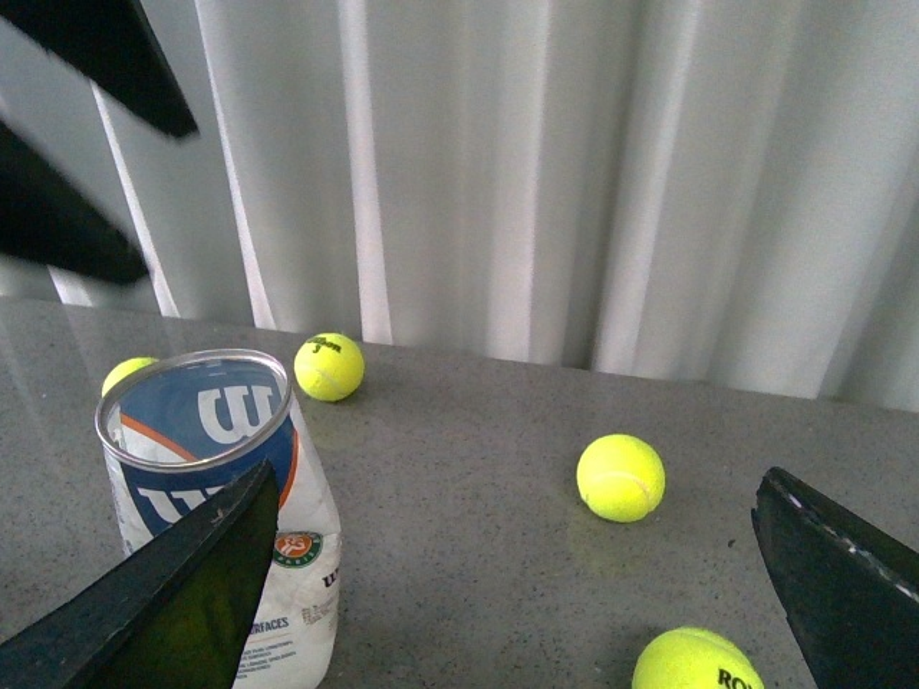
> What's the approach distance from the fingertips to the yellow tennis ball at x=621, y=470?
It's 25.2 cm.
> In this wrist-cam shot, is the yellow tennis ball at x=621, y=470 right of the fingers?
Yep
